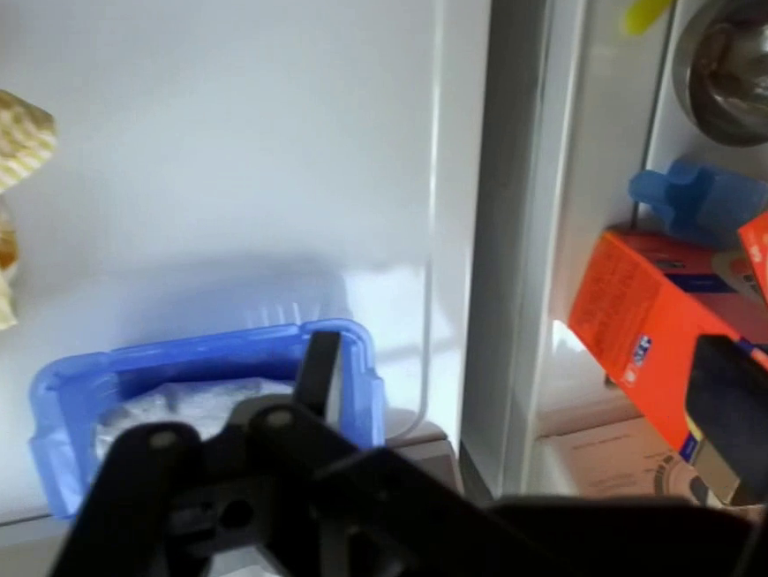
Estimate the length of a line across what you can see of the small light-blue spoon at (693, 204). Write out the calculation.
Actual size ≈ 6.4 cm
Edge pixels: (683, 240), (707, 163)
Apparent size = √((707 − 683)² + (240 − 163)²) = 81 px
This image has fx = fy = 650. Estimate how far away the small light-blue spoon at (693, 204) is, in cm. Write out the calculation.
Depth = focal length × actual size / apparent size = 650 × 6.4 / 81 = 51.4 cm
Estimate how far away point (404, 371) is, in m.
0.567
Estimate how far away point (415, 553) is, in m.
0.079
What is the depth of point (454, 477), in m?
0.586
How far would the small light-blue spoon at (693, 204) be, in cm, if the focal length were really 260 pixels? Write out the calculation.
Depth = focal length × actual size / apparent size = 260 × 6.4 / 81 = 20.5 cm
